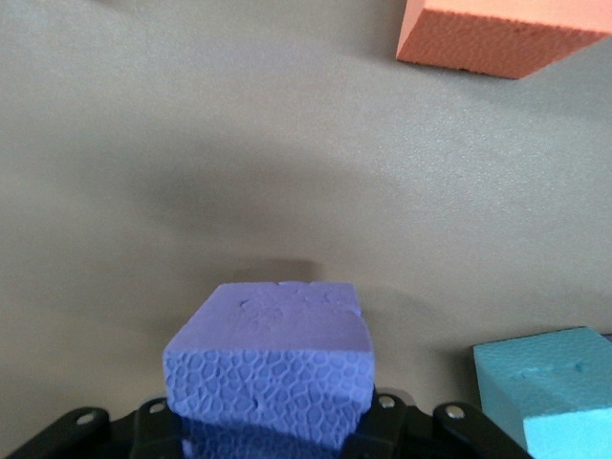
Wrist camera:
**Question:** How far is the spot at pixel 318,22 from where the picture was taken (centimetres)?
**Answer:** 17.2

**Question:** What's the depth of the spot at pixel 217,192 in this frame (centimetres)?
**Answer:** 19.1

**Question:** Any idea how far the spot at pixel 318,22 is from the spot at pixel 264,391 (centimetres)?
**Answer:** 15.9

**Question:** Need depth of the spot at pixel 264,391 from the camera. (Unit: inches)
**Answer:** 4.0

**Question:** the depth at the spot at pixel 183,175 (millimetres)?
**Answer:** 191

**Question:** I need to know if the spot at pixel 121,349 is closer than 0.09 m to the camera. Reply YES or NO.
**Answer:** NO

